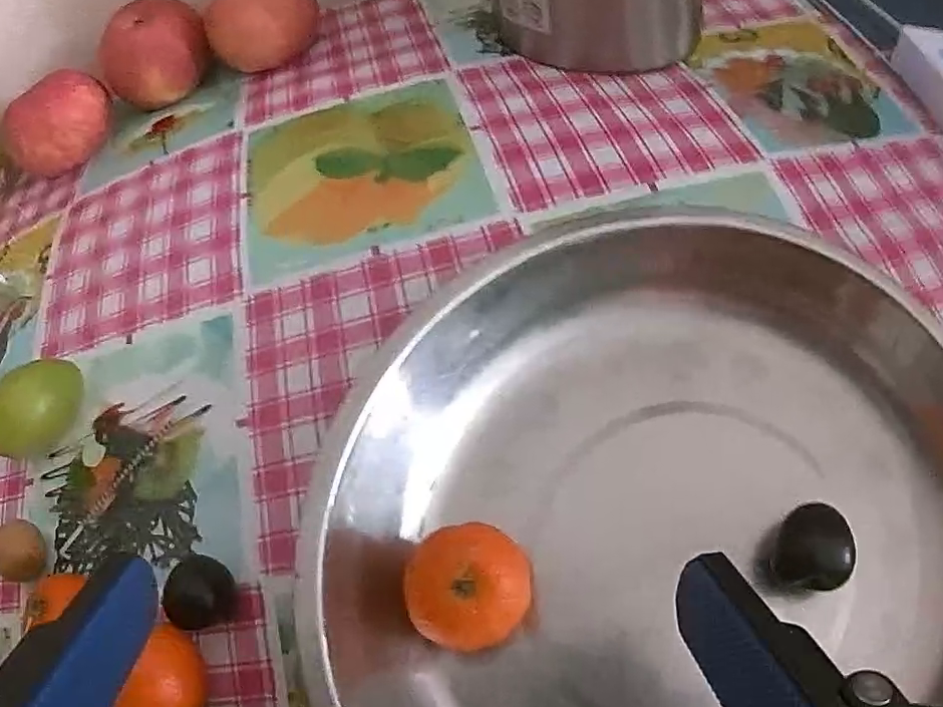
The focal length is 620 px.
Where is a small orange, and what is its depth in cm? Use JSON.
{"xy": [467, 577], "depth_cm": 16.3}
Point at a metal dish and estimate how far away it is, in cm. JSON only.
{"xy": [629, 391], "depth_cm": 20.7}
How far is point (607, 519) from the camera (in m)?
0.190
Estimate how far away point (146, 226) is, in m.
0.304
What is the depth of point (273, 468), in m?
0.224
